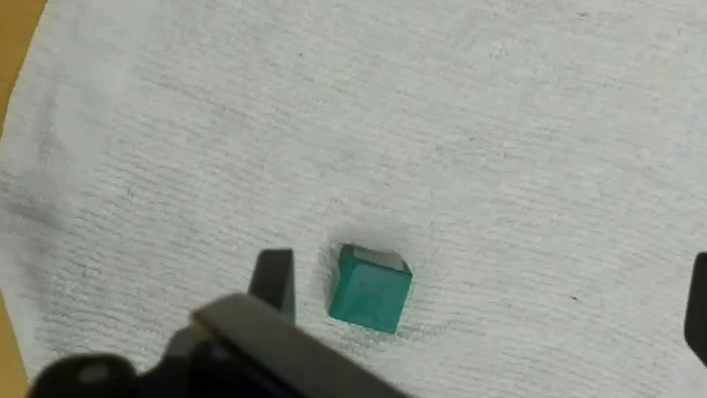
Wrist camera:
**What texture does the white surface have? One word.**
Ridged

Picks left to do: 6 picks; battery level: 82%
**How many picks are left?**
There are 6 picks left to do.

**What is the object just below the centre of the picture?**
A small teal block

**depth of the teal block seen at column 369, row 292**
14.3 in.

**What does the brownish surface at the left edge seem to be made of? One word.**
Wood

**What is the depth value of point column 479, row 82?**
14.6 in.

